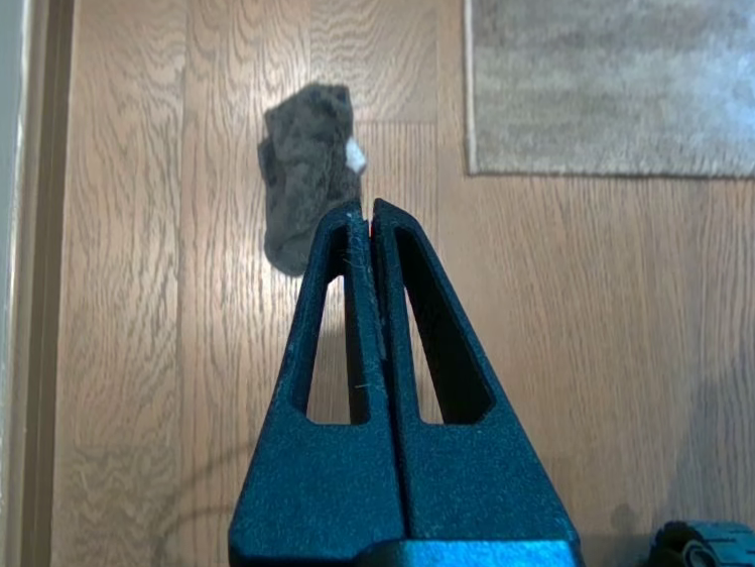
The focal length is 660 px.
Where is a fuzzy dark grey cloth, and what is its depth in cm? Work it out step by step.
Position in the image: (312, 184)
Endpoints: (265, 182), (358, 176)
Apparent size = √((358 - 265)² + (182 - 176)²) = 93 px
Actual size ≈ 9.2 cm
Distance from the camera = focal length × actual size / apparent size = 660 × 9.2 / 93 = 65.3 cm
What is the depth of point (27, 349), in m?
0.582
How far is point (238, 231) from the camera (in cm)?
65.1
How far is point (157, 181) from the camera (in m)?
0.654
